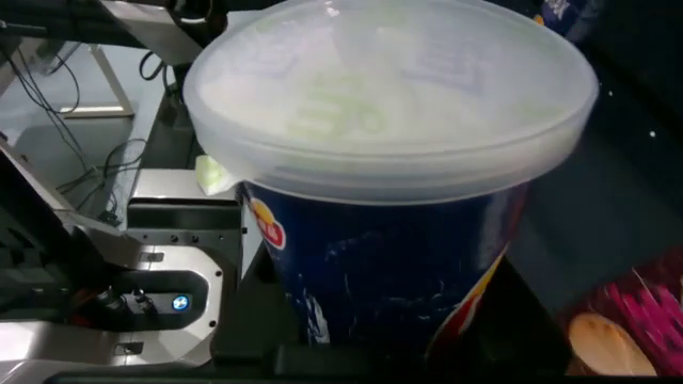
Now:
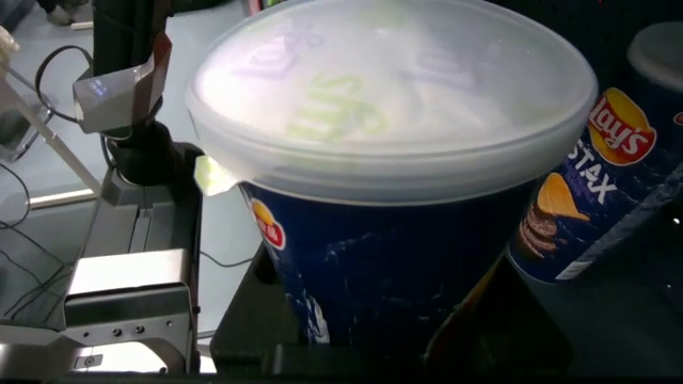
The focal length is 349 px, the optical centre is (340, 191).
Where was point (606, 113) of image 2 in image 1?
out of view
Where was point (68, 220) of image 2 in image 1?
[101, 131]
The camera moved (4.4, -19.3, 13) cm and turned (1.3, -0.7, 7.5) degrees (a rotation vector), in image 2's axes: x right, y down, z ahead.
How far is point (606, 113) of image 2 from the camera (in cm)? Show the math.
Same point in image 1: out of view, so can't triangulate
Depth ≈ 21.7 cm
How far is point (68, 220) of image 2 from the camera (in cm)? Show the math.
Same point in image 1: (101, 131)
Lens distortion: small
With the camera's turn undone = (101, 131) rotated by (-1.3, 0.7, -7.5) degrees = (103, 171)
Disparity in y = 171 - 220 = -49 px
Pixels from centre = 171 - 191 = -20 px
Depth = (focal length × move down - pixels from centre × move ahead) / disparity = (349 × (-19.3) - (-20) × 13) / (-49) = (-6735.7 - (-260)) / (-49) = -6475.7 / (-49) = 132.2 cm
